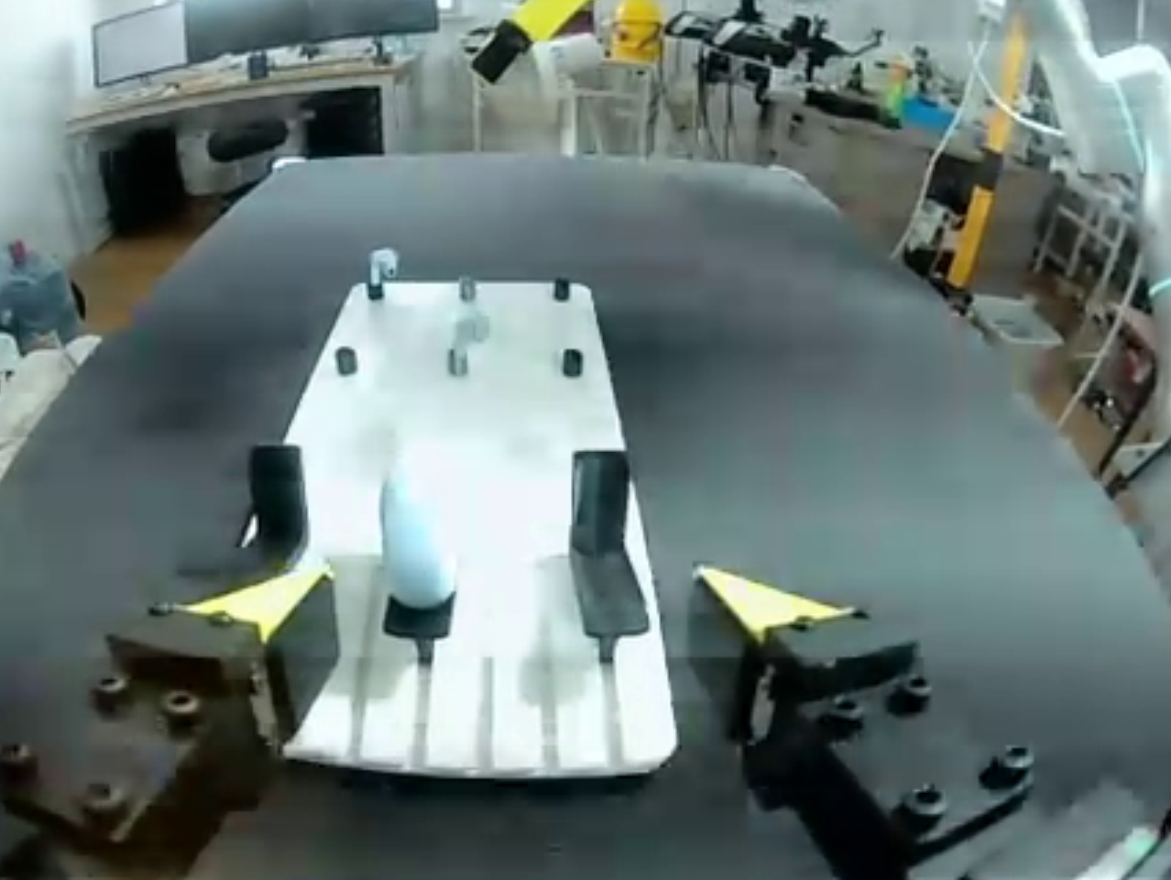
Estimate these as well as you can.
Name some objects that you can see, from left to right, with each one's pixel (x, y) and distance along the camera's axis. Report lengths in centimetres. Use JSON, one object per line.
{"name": "computer monitor", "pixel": [152, 39], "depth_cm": 192.4}
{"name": "black office chair", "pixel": [235, 144], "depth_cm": 171.2}
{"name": "black plastic bracket", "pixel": [276, 482], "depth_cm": 19.7}
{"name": "light blue bottle", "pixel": [421, 576], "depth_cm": 16.0}
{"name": "black plastic bracket", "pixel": [424, 628], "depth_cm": 15.7}
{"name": "white plastic board", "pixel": [518, 688], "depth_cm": 16.3}
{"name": "black plastic bracket", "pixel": [608, 589], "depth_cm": 17.3}

